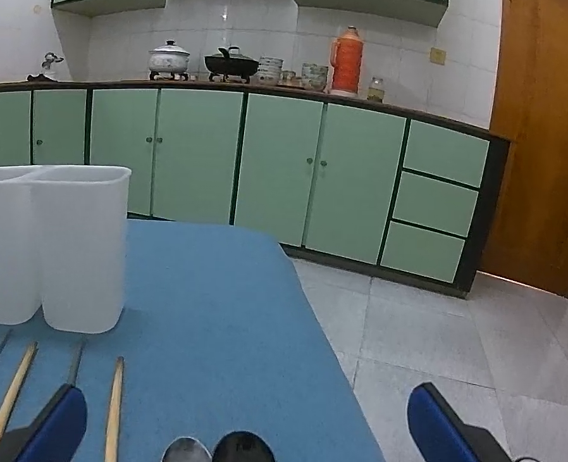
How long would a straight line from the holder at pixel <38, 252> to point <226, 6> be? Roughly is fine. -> 232 cm
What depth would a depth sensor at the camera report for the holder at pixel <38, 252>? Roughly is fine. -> 25 cm
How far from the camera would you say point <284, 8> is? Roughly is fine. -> 203 cm
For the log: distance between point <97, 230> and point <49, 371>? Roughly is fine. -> 10 cm
